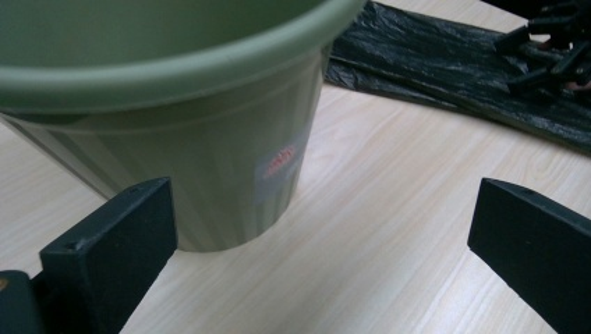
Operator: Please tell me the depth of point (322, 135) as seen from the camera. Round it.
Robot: Close to 34 cm.
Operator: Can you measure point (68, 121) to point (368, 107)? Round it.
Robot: Roughly 31 cm in a straight line.
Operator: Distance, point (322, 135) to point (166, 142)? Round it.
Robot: Around 23 cm, point to point.
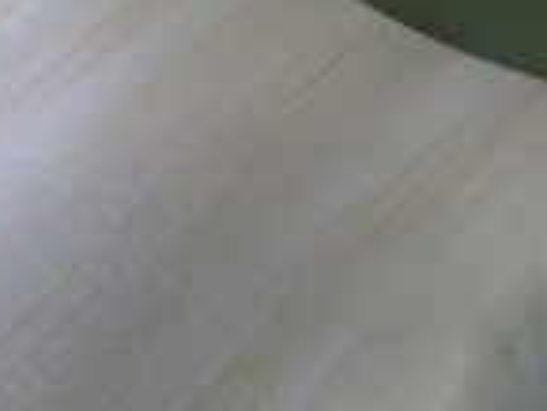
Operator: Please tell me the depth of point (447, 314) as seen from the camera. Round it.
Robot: Close to 11 cm.
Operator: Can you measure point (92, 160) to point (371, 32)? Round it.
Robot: Roughly 5 cm in a straight line.
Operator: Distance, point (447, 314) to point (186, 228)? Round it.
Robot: Around 3 cm, point to point.
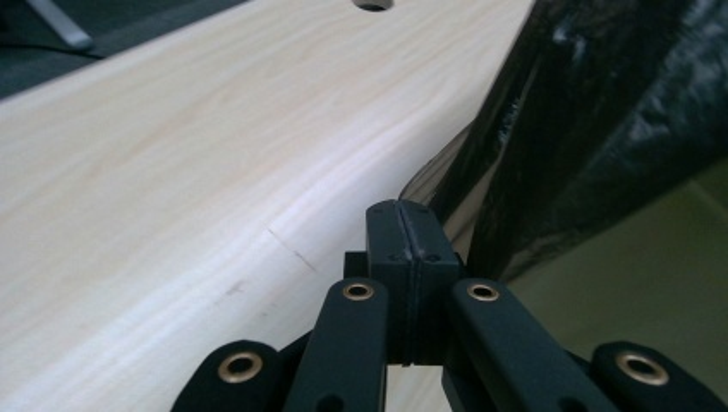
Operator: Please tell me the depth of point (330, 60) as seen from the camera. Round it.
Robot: Close to 37 cm.
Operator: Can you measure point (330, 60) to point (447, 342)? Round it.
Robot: Roughly 34 cm in a straight line.
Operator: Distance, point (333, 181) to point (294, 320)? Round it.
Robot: Around 11 cm, point to point.
